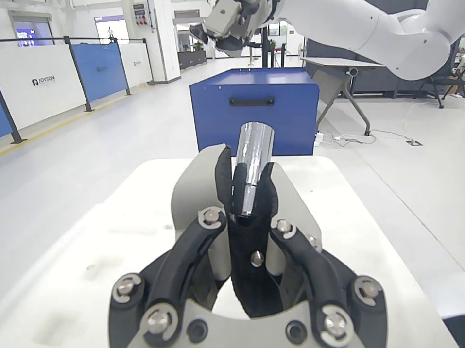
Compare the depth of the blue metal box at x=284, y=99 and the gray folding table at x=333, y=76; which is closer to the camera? The blue metal box.
